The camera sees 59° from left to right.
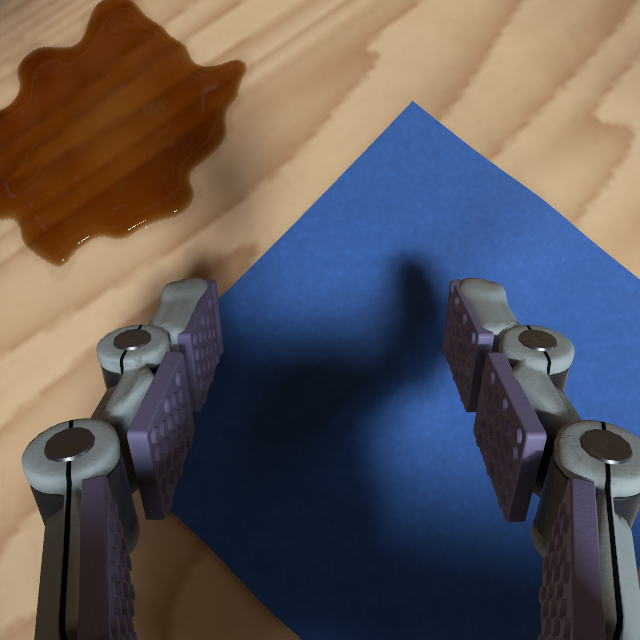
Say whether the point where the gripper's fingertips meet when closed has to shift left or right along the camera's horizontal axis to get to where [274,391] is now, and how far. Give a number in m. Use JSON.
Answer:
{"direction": "left", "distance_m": 0.019}

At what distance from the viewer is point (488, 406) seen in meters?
0.117

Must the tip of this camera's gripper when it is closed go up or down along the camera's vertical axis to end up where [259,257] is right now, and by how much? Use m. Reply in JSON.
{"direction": "up", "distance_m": 0.030}

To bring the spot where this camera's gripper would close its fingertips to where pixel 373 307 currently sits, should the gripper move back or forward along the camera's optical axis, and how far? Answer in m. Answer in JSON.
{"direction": "forward", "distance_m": 0.061}

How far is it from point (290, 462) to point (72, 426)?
0.102 metres

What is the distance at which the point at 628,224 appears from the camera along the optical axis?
8.27 inches

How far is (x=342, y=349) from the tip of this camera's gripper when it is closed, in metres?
0.057

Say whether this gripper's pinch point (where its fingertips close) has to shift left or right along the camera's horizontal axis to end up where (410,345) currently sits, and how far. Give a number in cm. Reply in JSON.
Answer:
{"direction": "right", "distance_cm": 2.7}

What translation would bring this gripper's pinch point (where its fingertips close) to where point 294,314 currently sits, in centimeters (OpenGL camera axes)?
(-1.2, 0.9, -6.2)

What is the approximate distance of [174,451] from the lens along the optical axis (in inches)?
4.45

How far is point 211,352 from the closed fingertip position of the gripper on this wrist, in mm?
31

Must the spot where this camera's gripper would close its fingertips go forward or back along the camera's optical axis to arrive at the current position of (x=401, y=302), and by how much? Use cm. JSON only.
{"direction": "forward", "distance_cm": 5.9}

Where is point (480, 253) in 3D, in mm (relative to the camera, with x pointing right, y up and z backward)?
(57, 24, -201)

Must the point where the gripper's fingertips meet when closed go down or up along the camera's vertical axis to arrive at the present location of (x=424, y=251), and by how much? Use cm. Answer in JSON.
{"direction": "up", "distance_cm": 3.1}

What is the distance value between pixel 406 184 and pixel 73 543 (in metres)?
0.170

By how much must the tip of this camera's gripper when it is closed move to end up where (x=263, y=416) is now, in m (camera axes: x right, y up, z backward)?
(-0.023, -0.026, -0.055)

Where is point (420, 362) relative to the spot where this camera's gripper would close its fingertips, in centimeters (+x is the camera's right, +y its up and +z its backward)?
(3.1, -0.8, -5.2)

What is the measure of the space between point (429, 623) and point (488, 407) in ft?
0.336

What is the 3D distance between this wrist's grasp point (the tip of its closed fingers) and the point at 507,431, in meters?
0.050

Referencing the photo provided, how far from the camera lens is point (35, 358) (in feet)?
0.660
